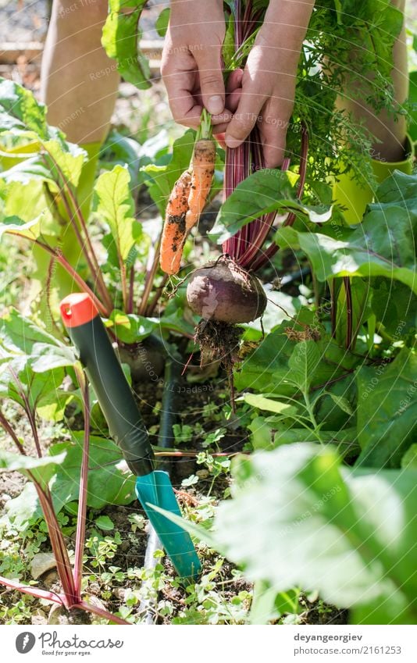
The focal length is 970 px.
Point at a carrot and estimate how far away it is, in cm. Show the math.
Pixel: (175, 226)
Edge pixels: (167, 273), (184, 171)
Size in the image = √((184 − 167)² + (273 − 171)²) = 103 px
Actual size ≈ 11.5 cm
Depth = focal length × actual size / size in the image = 970 × 11.5 / 103 = 108.3 cm
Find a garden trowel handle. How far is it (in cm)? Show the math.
Pixel: (108, 382)
Edge pixels: (71, 294), (146, 472)
Size in the image = √((146 − 71)² + (472 − 294)²) = 193 px
Actual size ≈ 17.4 cm
Depth = focal length × actual size / size in the image = 970 × 17.4 / 193 = 87.5 cm
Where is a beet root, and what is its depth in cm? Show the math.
Pixel: (226, 293)
Edge pixels: (188, 283), (265, 304)
Size in the image = √((265 − 188)² + (304 − 283)²) = 80 px
Actual size ≈ 8.1 cm
Depth = focal length × actual size / size in the image = 970 × 8.1 / 80 = 98.2 cm
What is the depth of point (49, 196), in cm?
116.4
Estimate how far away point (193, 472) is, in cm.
103.7
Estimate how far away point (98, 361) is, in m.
0.869
